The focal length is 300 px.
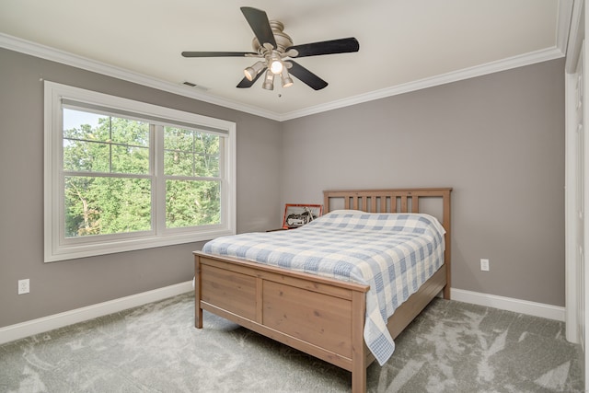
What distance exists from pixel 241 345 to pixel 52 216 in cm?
196

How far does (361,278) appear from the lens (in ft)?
5.32

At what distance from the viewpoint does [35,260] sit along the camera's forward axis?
2.48m

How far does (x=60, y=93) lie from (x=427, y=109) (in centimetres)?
362

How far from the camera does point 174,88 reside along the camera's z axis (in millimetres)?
3375

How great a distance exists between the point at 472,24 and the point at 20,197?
379cm

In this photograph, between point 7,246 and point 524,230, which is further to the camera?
point 524,230

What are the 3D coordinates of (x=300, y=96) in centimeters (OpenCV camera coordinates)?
(8, -128, 378)

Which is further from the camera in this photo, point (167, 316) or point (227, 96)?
point (227, 96)

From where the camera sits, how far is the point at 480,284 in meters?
2.99

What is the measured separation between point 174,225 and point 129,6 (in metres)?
2.23

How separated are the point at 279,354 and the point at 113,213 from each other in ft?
7.11

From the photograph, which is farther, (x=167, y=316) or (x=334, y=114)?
(x=334, y=114)

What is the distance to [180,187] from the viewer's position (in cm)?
354

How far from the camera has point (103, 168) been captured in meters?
2.91

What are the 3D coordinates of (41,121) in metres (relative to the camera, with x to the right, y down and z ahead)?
(-2.14, -0.63, 2.50)

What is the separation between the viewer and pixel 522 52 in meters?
2.67

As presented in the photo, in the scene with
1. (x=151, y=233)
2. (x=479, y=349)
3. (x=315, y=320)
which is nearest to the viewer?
(x=315, y=320)

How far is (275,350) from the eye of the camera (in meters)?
2.17

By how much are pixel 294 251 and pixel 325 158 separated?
7.86 feet

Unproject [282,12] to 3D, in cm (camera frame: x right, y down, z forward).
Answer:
(-9, -127, 203)

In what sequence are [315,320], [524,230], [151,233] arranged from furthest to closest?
[151,233]
[524,230]
[315,320]

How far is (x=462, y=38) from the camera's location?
240 centimetres
